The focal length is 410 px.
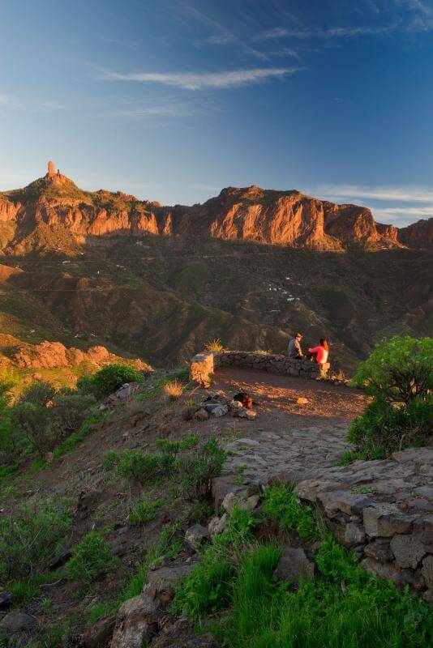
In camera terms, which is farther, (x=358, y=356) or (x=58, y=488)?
(x=358, y=356)

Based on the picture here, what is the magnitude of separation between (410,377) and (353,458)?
149cm

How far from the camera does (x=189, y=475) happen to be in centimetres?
471

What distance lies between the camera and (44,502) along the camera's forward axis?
6.88m

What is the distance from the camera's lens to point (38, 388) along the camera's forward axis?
49.7 feet

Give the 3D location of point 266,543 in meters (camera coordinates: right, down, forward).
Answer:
(0.38, 1.69, 3.15)

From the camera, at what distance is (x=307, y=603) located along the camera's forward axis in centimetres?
246

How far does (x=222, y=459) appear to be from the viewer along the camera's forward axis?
191 inches

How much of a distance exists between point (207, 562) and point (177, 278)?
73959 millimetres

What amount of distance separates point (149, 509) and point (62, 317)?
5923 cm

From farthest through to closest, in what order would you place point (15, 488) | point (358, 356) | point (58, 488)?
point (358, 356), point (15, 488), point (58, 488)

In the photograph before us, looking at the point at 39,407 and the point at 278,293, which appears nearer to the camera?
the point at 39,407

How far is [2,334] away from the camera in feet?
125

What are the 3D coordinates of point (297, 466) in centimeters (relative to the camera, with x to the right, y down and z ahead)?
(107, 187, 537)

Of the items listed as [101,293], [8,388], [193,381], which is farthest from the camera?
[101,293]

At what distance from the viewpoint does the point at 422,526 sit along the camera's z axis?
2.56 m

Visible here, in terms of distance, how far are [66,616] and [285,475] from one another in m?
2.29

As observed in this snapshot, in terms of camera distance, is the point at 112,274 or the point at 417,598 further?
the point at 112,274

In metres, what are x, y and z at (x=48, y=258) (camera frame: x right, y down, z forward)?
(-30.97, -12.01, 75.50)

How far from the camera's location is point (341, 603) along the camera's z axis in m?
2.39

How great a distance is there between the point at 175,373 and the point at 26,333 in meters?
36.3

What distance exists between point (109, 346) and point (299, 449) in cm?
4849

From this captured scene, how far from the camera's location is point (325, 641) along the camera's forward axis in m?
2.20
